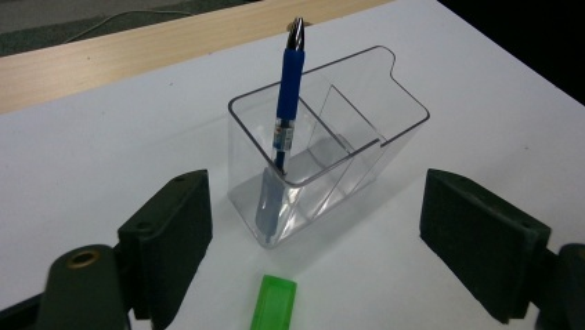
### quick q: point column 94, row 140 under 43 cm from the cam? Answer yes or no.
Yes.

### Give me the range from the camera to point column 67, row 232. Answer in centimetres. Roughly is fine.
About 20 cm from the camera.

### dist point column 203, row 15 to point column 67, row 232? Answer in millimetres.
Roughly 309 mm in a straight line.

